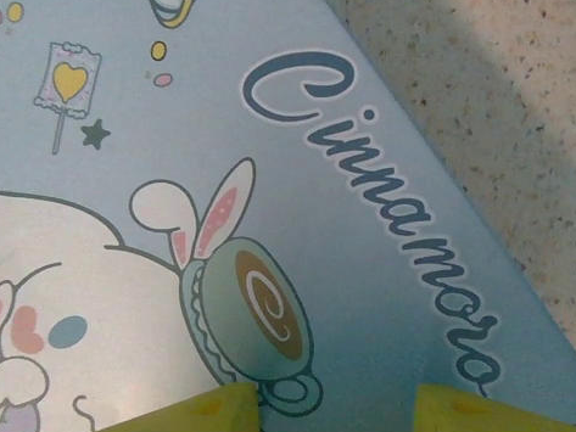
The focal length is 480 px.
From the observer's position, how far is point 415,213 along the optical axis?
98 mm

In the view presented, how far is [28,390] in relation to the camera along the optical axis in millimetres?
97

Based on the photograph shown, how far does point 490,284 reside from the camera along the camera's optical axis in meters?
0.096

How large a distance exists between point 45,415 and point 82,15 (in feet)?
0.269

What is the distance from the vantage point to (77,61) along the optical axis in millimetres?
103

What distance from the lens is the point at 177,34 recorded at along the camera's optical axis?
0.103 m

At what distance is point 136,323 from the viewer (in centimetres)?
9.8

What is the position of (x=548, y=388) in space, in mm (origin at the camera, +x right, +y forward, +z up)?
(54, 93, -36)

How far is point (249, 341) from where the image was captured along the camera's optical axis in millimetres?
97

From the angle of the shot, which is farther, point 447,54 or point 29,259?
point 447,54

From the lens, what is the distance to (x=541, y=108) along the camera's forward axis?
175 millimetres

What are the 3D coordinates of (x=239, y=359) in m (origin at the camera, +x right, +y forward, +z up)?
(-0.010, 0.096, -0.029)

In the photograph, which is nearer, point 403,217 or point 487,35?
point 403,217

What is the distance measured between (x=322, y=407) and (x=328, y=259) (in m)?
0.030

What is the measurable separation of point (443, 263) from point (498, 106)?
10.6cm

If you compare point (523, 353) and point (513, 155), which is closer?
point (523, 353)

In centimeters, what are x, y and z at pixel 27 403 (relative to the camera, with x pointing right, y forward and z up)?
(-5.2, 9.7, -3.7)

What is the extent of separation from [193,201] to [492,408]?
0.223 ft

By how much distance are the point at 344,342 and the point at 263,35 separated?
6.6cm

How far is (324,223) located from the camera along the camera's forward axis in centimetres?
9.8

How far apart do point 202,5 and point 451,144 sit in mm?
108
